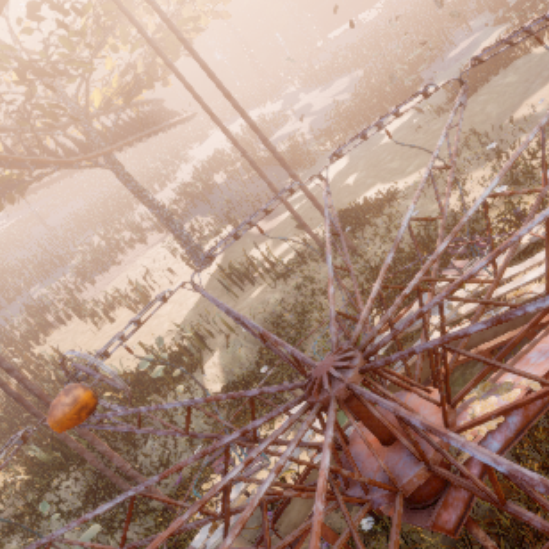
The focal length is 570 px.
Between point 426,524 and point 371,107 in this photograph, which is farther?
point 371,107

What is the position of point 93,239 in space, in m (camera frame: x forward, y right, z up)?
(45.46, -13.03, 2.70)

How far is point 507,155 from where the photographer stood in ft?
46.1

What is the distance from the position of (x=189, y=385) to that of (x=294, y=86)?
38334mm

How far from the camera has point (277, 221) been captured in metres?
26.2

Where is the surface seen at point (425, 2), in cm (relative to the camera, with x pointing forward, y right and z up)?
(4837, 1349, 2414)

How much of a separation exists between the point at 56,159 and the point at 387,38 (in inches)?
1340

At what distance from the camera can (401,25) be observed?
46899 mm

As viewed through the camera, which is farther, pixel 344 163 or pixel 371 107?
pixel 371 107

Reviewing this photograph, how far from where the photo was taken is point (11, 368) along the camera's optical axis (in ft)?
38.3

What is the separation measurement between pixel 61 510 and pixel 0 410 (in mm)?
11428

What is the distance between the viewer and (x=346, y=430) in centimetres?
883

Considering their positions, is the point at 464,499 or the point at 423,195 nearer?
the point at 464,499

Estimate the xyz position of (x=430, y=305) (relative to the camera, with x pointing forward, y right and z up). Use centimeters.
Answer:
(412, 118, -23)

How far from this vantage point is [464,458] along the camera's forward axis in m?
4.57

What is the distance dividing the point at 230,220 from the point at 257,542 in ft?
67.1

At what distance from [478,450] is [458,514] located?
2.44 m

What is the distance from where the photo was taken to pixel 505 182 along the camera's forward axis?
40.9ft

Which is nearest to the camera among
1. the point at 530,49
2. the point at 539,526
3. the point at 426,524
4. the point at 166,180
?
the point at 539,526

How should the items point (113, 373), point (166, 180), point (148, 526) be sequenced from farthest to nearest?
point (166, 180) > point (148, 526) > point (113, 373)

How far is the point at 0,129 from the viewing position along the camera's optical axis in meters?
23.0

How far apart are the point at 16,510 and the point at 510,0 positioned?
34.2 m

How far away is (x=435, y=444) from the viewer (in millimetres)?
3273
